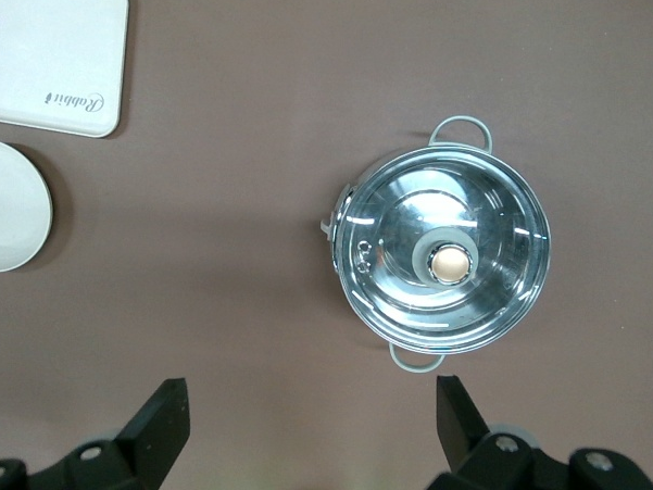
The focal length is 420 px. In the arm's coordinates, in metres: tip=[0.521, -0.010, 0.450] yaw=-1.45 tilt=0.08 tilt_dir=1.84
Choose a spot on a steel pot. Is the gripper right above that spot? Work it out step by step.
Steel pot: at (440, 234)
Going straight down, the gripper lands at: (351, 244)
Error right in the image ≈ 0.098 m
Error up in the image ≈ 0.018 m
Image right, in the arm's axes = (cos(yaw), sin(yaw)) = (cos(-1.45), sin(-1.45)) = (0.121, -0.993)
Image up, in the arm's axes = (-sin(yaw), cos(yaw)) = (0.993, 0.121)
Move = error right * image right + error up * image up = 0.098 * (0.121, -0.993) + 0.018 * (0.993, 0.121) = (0.030, -0.095) m
New position = tip + move = (0.521, -0.010) + (0.030, -0.095) = (0.551, -0.105) m
Distance to move = sqrt(0.030^2 + (-0.095)^2) = 0.100 m
Lined up (within 0.02 m)? 0.100 >= 0.02, so no
